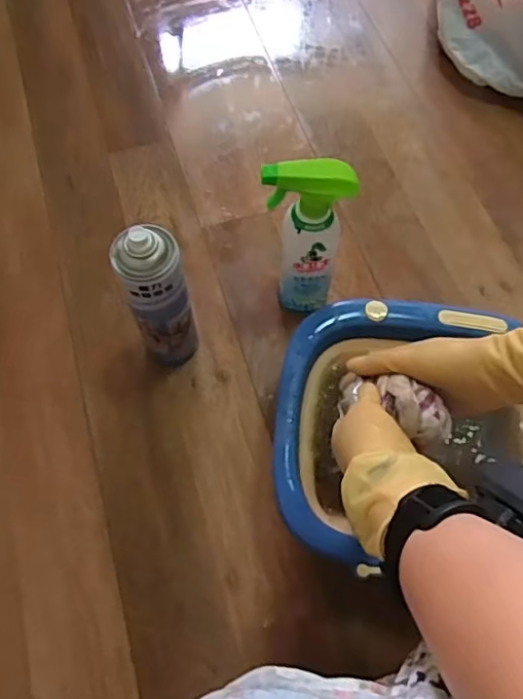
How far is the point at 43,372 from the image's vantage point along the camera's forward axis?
0.681 m

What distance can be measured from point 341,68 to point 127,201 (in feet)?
1.401

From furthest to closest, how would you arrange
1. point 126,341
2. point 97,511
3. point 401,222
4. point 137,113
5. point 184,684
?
point 137,113
point 401,222
point 126,341
point 97,511
point 184,684

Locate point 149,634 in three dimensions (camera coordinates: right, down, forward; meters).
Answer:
(-0.108, 0.276, 0.559)

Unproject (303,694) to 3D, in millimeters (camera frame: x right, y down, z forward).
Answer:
(20, 167, 279)

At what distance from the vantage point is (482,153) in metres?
0.852

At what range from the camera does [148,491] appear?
0.619 meters

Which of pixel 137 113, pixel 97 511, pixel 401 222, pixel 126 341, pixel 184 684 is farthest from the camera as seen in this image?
pixel 137 113

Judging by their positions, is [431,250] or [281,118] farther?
[281,118]

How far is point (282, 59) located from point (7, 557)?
32.08 inches

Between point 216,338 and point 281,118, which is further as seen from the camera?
point 281,118

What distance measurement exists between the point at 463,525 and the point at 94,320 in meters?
0.548

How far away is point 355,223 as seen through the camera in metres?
0.779

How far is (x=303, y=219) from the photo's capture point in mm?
594

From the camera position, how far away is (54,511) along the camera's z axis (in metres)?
0.609

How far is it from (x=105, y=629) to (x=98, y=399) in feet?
0.795

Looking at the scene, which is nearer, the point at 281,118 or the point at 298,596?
the point at 298,596

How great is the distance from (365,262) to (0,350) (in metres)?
0.471

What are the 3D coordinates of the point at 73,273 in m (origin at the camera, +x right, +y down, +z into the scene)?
(-0.242, -0.097, 0.736)

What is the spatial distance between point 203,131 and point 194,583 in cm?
63.1

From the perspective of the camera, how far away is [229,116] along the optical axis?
0.869 m

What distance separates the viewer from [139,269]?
1.720 ft

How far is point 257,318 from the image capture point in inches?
28.65
